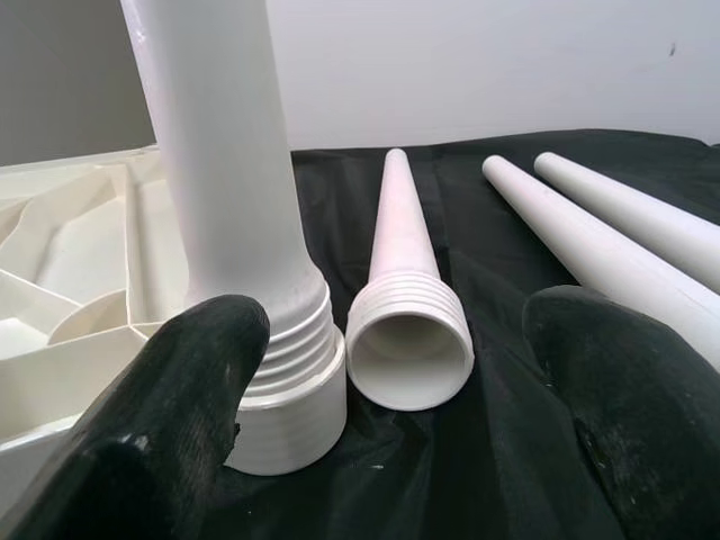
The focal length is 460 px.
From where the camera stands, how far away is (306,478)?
0.528 ft

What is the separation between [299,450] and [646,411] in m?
0.121

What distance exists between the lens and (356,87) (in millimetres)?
533

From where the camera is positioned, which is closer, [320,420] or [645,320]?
[645,320]

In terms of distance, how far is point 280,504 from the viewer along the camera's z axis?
15.5cm

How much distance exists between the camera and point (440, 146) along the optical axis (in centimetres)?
54.9

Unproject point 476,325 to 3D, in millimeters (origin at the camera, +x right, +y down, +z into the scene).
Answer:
(60, 31, 234)

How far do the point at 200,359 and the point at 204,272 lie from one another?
0.243ft

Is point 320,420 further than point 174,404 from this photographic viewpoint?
Yes

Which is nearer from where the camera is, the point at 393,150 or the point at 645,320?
the point at 645,320

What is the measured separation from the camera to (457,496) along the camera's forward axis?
0.501 feet

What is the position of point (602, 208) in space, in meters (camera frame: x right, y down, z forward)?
(0.178, -0.041, 0.332)

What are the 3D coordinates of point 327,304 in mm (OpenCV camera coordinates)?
(-11, 13, 157)

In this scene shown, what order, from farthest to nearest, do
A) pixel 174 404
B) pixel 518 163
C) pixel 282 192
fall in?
pixel 518 163
pixel 282 192
pixel 174 404

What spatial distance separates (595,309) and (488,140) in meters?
0.500

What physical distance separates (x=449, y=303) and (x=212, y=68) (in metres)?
0.115

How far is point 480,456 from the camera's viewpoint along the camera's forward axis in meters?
0.165

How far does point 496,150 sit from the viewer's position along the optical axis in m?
0.533

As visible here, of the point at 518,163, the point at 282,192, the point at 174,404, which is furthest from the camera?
the point at 518,163

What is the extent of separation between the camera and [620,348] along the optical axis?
0.070 meters

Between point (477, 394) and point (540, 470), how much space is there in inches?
1.53

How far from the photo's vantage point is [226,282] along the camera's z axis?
138 mm
